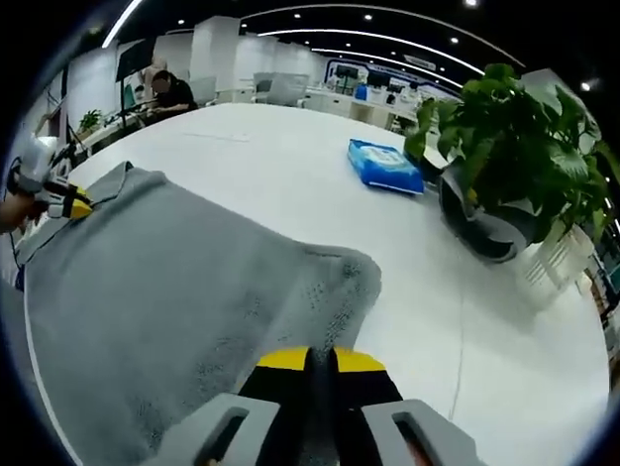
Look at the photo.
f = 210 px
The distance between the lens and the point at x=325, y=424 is 0.076 m.
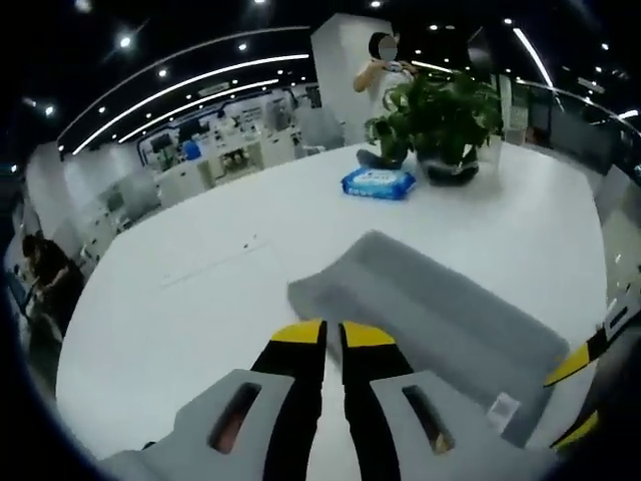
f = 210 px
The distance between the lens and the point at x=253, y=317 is 0.261 m.
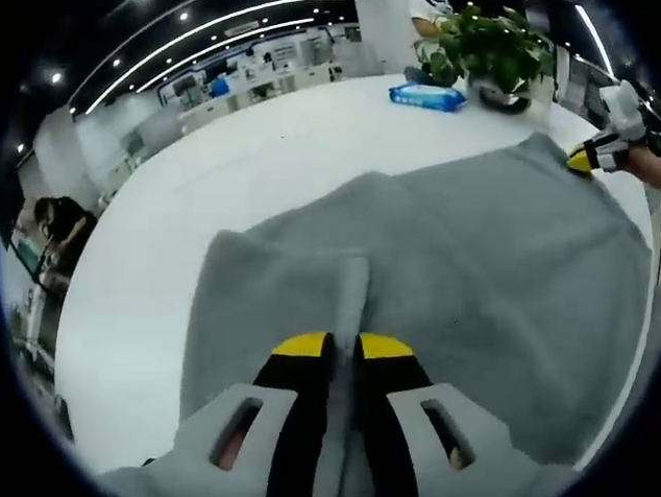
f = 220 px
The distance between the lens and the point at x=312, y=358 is 0.086 m.
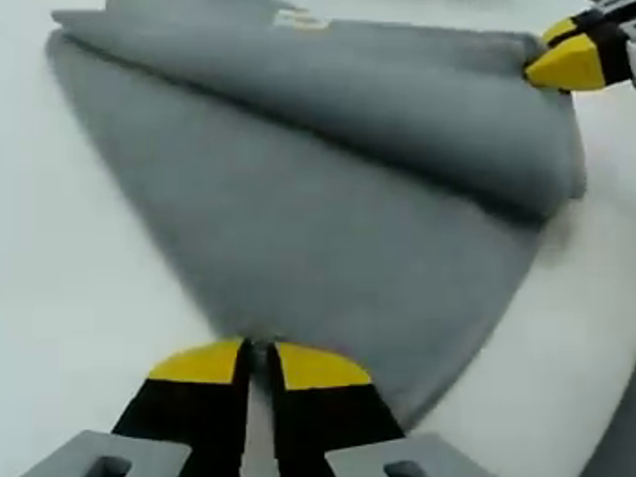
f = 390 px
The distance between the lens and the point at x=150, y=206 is 0.158 m.
